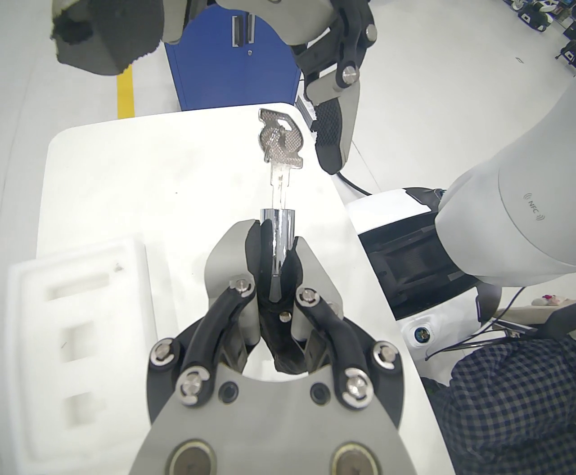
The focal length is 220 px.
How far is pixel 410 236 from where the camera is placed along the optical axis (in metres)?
0.799

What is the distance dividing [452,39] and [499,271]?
12.131 ft

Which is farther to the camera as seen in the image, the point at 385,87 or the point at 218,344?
the point at 385,87

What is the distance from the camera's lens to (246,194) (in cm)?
45.5

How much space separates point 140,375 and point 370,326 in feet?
1.220

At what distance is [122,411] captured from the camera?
267mm

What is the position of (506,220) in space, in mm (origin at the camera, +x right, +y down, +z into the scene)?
(337, -31, 292)

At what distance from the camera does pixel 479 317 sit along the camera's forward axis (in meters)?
0.691

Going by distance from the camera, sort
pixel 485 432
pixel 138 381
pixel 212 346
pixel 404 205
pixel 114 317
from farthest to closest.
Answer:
pixel 404 205
pixel 485 432
pixel 114 317
pixel 138 381
pixel 212 346

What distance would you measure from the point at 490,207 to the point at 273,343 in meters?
0.405

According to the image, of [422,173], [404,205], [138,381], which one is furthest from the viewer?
[422,173]

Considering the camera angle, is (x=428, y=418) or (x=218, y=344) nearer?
(x=218, y=344)

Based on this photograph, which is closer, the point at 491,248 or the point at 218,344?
the point at 218,344

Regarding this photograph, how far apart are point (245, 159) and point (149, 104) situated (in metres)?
1.282

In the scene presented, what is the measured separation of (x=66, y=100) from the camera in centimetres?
123.7

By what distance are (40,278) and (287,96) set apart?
1.298 meters

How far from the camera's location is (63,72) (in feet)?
4.369

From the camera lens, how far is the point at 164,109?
1.297 meters

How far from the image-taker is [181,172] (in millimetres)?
454

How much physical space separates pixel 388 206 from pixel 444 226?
40.2 cm

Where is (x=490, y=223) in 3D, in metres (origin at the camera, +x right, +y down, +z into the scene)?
(0.339, -0.029, 0.319)

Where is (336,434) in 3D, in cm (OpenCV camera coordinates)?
(1.6, 4.9, 5.2)

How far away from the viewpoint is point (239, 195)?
1.482ft
